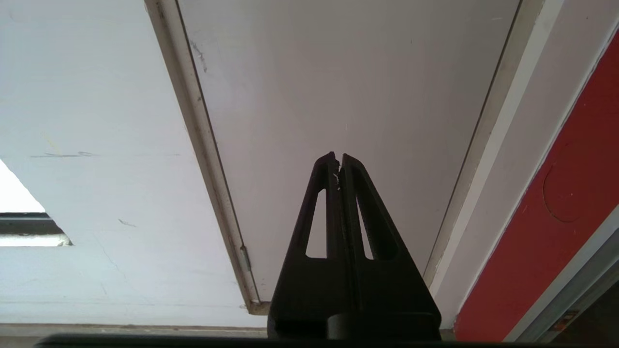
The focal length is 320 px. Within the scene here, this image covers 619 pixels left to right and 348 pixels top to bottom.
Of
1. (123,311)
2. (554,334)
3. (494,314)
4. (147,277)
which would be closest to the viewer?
(554,334)

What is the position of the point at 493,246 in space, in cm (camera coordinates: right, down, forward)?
(42.2, 15.9, 72.1)

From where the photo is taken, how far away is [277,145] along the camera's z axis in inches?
23.90

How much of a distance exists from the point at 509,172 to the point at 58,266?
1122 millimetres

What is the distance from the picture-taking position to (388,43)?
1.579 feet

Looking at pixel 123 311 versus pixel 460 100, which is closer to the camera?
pixel 460 100

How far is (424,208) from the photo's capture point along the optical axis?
0.70 m

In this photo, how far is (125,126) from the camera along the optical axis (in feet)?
1.82

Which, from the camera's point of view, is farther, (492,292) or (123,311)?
(123,311)

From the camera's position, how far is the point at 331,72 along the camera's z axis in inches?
20.15

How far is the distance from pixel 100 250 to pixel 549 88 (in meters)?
1.01

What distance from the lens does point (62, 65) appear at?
48.9 cm

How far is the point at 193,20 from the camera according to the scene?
46.8cm

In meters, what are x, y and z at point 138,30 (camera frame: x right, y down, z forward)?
(-0.249, -0.213, 0.452)

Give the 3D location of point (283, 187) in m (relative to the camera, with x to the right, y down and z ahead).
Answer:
(-0.058, 0.021, 0.675)

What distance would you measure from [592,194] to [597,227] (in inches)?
1.94

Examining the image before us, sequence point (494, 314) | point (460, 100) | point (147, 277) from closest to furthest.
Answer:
point (460, 100) < point (494, 314) < point (147, 277)

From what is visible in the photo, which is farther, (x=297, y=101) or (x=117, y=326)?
(x=117, y=326)

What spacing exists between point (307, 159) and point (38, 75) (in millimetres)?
467

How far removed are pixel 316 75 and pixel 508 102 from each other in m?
0.33

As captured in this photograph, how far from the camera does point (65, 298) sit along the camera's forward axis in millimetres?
965

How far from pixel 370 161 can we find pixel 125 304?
0.89 m

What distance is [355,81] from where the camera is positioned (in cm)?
52.1
